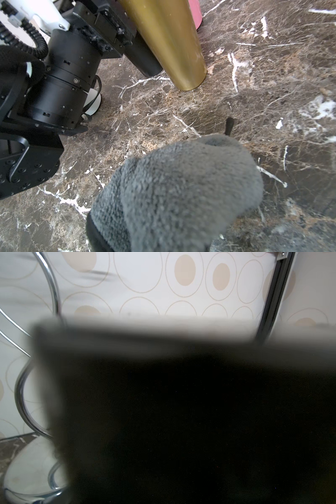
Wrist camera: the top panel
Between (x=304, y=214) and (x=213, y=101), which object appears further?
(x=213, y=101)

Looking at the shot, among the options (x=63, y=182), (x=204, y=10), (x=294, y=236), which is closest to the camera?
(x=294, y=236)

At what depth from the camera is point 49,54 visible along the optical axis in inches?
5.94

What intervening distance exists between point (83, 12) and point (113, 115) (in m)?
0.203

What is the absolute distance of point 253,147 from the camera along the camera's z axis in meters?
0.187

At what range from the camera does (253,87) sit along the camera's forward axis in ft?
0.683

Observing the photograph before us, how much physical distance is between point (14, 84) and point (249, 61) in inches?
11.22

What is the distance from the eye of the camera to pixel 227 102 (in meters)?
0.218

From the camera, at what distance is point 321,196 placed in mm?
150

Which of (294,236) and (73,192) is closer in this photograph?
(294,236)

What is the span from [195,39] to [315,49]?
15.9 cm

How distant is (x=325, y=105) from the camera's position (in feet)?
0.553

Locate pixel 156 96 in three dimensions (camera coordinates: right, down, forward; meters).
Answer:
(-0.023, -0.055, 0.279)

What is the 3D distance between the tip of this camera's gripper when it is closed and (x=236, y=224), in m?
0.128

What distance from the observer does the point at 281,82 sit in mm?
195

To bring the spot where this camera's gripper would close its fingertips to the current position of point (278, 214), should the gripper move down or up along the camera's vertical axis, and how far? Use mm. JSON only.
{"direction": "down", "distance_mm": 41}

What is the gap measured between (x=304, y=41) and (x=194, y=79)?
15.4 centimetres

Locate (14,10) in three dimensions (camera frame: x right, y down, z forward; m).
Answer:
(-0.147, -0.103, 0.129)

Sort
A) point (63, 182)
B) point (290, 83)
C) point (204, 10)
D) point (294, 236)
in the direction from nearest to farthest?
point (294, 236) → point (290, 83) → point (204, 10) → point (63, 182)

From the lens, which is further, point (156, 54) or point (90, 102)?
point (90, 102)

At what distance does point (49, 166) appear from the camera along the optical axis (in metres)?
0.159

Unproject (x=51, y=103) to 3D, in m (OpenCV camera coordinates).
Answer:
(-0.127, -0.022, 0.148)

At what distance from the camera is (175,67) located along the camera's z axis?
0.657 ft

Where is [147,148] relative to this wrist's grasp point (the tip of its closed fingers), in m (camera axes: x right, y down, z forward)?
(-0.035, -0.012, 0.159)

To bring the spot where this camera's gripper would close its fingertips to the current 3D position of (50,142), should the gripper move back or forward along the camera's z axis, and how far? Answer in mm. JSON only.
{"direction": "forward", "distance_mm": 59}

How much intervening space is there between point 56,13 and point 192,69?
0.168 meters

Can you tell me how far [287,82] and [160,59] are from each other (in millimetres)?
174
